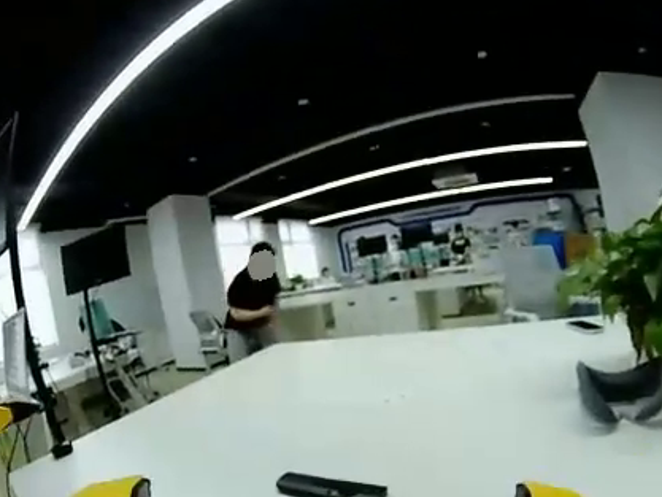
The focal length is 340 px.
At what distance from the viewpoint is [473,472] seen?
0.318m

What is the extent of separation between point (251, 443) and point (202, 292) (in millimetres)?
2710

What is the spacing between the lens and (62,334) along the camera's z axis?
2596 mm

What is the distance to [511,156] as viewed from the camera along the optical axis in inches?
152.37

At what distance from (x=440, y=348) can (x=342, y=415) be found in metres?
0.420

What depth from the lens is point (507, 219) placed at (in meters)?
4.416

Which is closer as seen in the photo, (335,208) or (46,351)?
(46,351)

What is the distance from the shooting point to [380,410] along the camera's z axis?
1.848 feet

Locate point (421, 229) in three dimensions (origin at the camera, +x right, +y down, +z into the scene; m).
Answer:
(1.203, -0.282, 4.385)

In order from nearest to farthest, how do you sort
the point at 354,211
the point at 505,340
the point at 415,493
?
the point at 415,493 < the point at 505,340 < the point at 354,211

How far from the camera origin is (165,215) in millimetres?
2974

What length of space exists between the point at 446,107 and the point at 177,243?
267.4cm

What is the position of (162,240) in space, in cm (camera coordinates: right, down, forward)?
(-162.5, -14.0, 297.9)

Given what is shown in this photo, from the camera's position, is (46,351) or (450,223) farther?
(450,223)

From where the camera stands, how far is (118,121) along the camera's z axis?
1952 millimetres

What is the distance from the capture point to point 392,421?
0.509 meters

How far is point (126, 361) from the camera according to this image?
203.9cm

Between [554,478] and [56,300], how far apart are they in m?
3.984

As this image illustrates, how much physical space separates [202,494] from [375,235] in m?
4.512

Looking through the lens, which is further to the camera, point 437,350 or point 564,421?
point 437,350

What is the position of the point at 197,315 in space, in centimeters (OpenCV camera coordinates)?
(-116.3, 54.6, 270.8)

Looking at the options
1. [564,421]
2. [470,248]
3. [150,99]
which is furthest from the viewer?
[470,248]

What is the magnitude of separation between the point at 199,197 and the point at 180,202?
0.252 m
